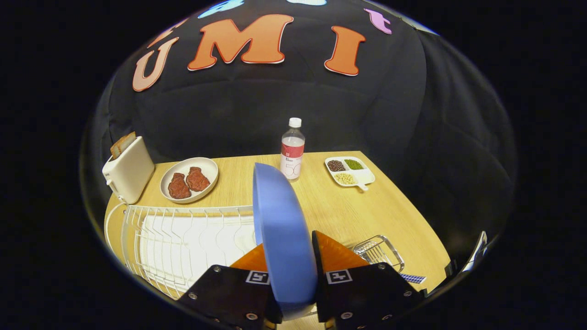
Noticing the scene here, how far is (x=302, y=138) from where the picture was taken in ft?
1.14

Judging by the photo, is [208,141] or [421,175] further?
[421,175]

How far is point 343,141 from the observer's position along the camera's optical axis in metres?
0.63

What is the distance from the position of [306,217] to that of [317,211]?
34mm

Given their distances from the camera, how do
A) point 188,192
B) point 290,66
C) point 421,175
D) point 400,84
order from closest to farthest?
point 188,192, point 290,66, point 400,84, point 421,175

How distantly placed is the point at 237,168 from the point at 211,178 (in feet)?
0.32

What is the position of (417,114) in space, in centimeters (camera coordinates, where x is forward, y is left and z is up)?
(56.0, -64.8, 35.2)

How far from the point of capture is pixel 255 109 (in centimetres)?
45.5

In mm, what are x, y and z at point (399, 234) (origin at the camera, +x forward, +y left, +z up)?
(278, -254, -181)

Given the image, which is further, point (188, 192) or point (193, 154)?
point (193, 154)

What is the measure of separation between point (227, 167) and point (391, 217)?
51.6 cm

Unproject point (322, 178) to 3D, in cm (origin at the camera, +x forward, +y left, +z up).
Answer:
(44.7, -7.6, -2.6)

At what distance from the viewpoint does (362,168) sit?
0.48 metres

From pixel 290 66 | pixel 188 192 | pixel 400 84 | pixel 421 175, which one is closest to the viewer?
pixel 188 192

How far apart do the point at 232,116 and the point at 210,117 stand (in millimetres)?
81

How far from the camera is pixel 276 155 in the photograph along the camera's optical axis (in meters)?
0.54

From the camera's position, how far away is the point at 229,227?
265 mm

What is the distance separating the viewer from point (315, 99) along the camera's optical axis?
474mm

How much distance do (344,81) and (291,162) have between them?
404 millimetres

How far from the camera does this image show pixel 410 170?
0.70 meters

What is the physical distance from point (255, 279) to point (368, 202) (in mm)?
384

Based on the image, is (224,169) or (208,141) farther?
(208,141)

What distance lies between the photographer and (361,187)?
1.301ft
